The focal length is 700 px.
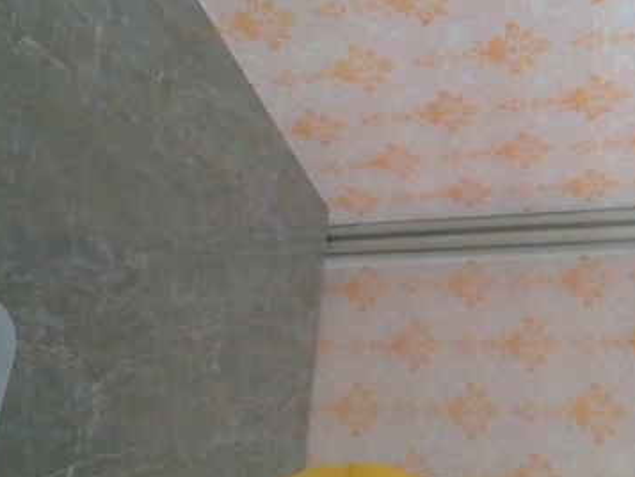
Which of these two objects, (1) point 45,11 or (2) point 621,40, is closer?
(1) point 45,11

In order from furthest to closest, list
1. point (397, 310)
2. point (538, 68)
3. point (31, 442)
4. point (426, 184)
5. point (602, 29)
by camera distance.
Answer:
point (397, 310) → point (426, 184) → point (538, 68) → point (602, 29) → point (31, 442)

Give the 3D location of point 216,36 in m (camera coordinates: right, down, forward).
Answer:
(-0.079, -0.158, 0.550)

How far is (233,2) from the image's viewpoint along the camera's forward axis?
0.529 m

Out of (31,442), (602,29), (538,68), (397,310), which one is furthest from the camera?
(397,310)

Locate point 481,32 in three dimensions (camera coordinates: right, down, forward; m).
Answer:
(0.127, -0.159, 0.537)

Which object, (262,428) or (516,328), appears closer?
(262,428)

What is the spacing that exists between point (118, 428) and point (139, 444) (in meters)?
0.025

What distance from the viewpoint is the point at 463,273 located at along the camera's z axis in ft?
2.603

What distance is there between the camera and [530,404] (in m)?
0.708

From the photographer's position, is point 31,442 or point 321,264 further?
point 321,264

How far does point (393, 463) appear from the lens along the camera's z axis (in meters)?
0.722

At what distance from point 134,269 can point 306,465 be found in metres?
0.406

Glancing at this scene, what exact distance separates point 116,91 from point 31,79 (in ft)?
0.242

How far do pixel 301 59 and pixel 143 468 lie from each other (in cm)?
34.1

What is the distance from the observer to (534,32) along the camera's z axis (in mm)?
531

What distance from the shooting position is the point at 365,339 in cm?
79.3

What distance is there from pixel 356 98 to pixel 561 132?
19.3 cm

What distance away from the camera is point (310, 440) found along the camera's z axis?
0.759 metres

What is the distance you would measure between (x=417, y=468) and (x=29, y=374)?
0.478m

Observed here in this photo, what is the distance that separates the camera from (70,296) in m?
0.368

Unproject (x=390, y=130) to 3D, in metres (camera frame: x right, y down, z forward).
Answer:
(0.069, -0.102, 0.662)

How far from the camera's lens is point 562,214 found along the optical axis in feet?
2.484
